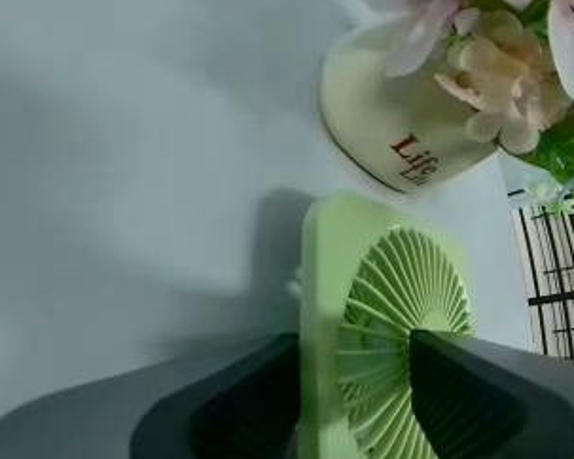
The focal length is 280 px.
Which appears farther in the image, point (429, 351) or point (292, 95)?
point (292, 95)

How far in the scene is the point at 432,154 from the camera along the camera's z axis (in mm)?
146

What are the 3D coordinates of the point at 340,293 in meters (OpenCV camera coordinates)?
(0.018, 0.022, 0.098)

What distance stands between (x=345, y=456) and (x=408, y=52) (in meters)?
0.154

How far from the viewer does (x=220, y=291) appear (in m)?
0.108

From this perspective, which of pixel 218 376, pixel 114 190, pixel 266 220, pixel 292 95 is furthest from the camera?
pixel 292 95

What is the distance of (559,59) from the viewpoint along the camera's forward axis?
47mm

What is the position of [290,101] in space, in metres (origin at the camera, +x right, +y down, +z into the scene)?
(0.000, -0.070, 0.149)

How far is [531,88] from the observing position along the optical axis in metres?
0.081

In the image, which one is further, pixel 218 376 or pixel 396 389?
pixel 396 389

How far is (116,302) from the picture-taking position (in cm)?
8.7

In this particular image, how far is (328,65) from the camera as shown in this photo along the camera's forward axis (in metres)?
0.153

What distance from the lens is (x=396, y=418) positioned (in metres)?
0.097

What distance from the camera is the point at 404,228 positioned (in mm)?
114

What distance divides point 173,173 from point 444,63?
120mm

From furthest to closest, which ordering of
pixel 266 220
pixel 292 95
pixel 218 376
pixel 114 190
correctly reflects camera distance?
pixel 292 95, pixel 266 220, pixel 114 190, pixel 218 376

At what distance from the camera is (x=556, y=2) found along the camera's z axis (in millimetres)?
45

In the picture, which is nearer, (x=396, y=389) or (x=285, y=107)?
(x=396, y=389)

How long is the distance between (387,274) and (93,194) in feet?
0.350

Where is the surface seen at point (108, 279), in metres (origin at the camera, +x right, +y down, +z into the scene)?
(-0.056, 0.016, 0.087)

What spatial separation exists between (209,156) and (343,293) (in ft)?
0.245

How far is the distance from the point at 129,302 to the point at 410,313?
101 mm

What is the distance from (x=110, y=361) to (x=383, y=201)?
168 mm
